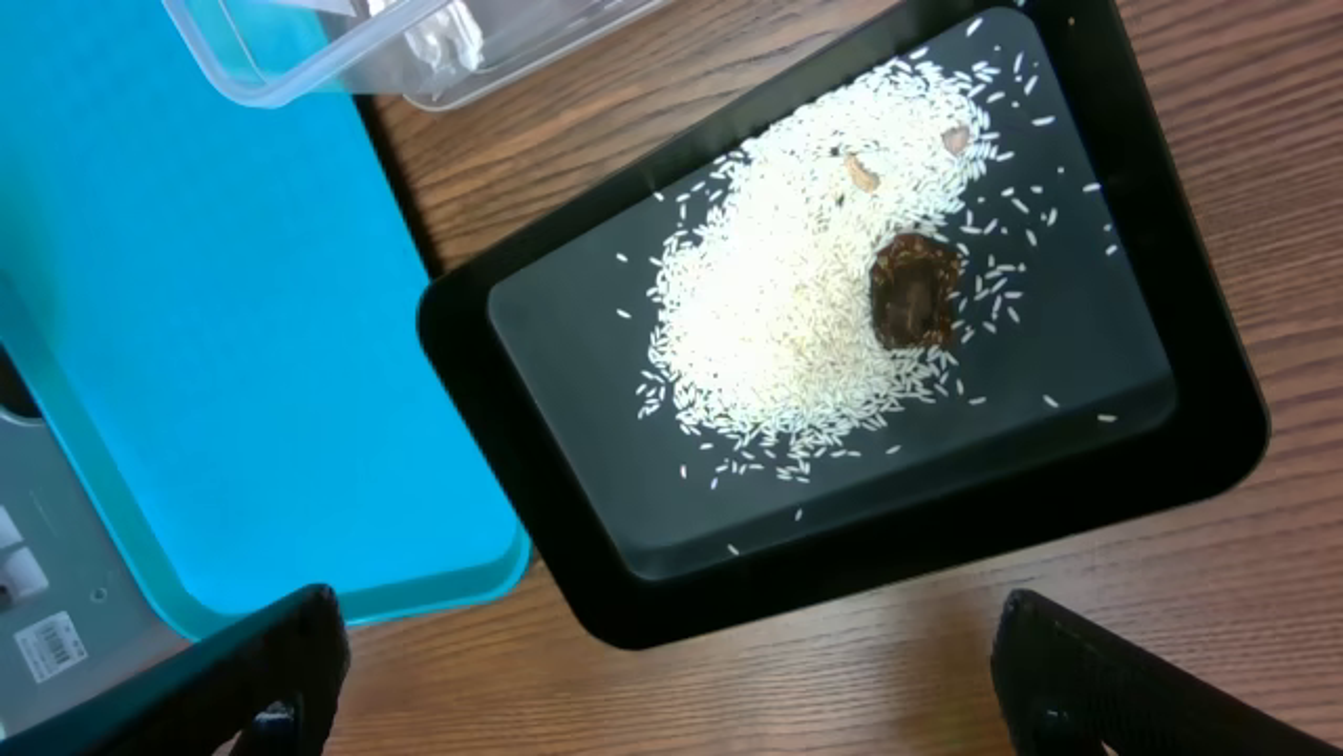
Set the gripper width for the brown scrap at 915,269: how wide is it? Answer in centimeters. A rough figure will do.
approx. 3cm

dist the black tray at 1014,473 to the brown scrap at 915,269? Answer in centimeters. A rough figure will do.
approx. 10cm

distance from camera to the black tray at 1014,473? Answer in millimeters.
approx. 273mm

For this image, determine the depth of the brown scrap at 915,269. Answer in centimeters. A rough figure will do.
approx. 24cm

